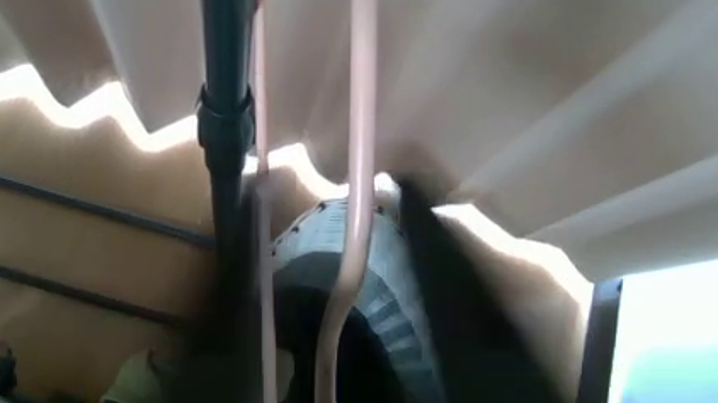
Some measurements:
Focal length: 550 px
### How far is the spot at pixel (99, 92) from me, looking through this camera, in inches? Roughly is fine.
about 39 inches

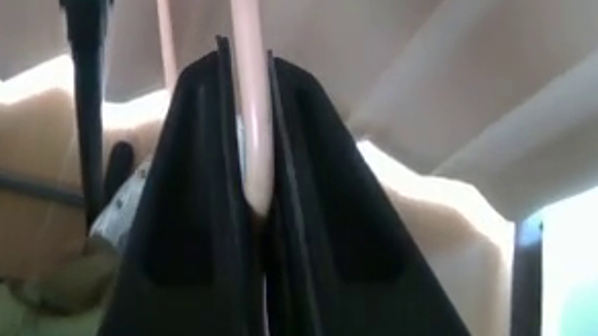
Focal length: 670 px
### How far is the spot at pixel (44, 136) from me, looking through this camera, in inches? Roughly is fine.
about 42 inches

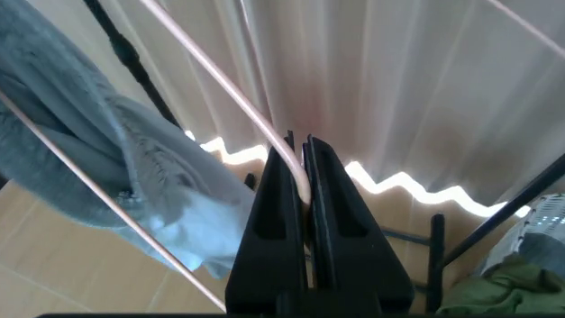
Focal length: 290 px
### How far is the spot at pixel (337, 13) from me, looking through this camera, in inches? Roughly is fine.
about 24 inches

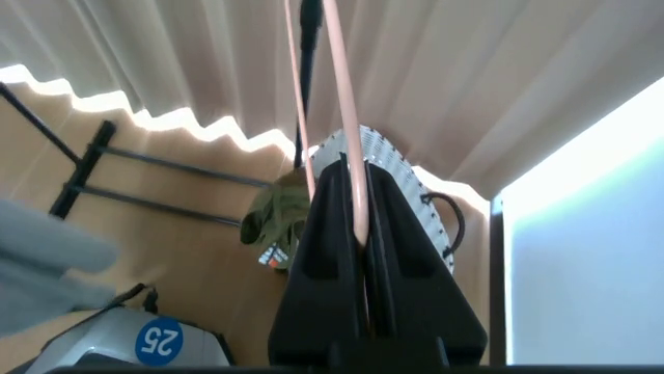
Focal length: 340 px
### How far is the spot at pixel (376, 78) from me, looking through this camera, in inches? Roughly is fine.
about 36 inches

